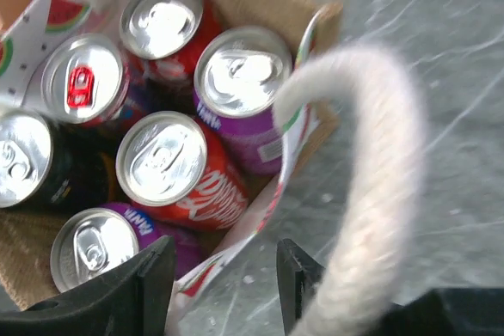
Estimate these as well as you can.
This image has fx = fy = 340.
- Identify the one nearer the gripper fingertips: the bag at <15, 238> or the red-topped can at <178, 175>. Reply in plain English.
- The red-topped can, it's closer.
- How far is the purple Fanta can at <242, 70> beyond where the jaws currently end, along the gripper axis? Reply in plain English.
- Close to 9.5 centimetres.
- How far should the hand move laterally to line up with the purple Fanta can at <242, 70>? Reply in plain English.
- It comes to 0.4 centimetres right.
